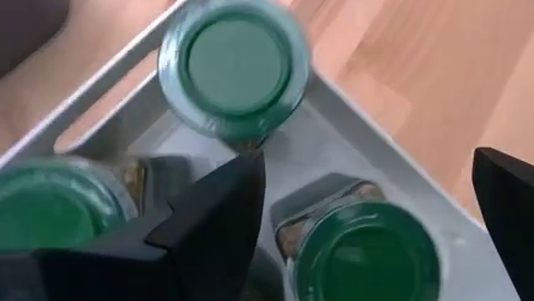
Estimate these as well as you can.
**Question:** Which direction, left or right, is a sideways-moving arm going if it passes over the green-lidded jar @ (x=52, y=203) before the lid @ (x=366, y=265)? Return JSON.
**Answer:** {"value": "right"}

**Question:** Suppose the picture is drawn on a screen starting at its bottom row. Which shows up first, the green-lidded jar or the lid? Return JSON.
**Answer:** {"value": "the lid"}

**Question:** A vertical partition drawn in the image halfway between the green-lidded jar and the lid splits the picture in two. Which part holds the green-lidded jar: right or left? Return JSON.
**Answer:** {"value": "left"}

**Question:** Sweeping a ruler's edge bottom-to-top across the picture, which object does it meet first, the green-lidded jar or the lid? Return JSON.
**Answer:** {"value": "the lid"}

